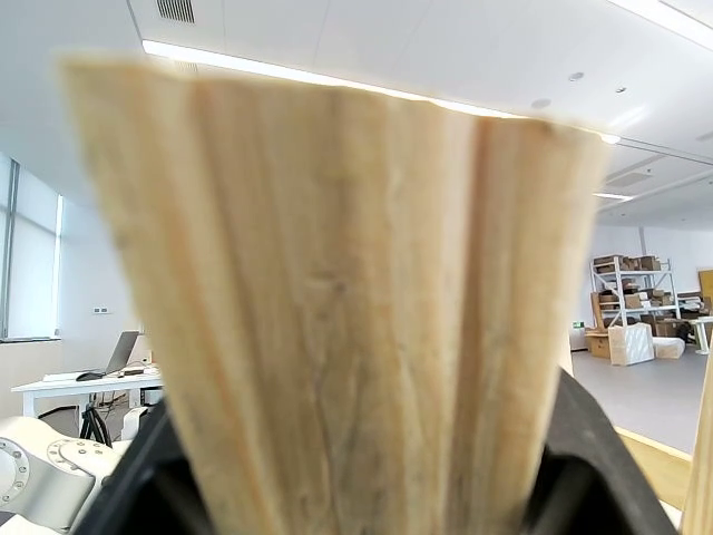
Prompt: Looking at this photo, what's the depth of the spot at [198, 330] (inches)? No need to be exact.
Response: approximately 2 in

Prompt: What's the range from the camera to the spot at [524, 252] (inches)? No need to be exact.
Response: approximately 2 in

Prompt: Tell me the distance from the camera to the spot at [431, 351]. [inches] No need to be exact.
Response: approximately 2 in

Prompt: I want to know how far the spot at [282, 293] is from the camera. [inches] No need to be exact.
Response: approximately 2 in

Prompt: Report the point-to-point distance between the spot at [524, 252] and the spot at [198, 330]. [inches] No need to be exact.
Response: approximately 2 in

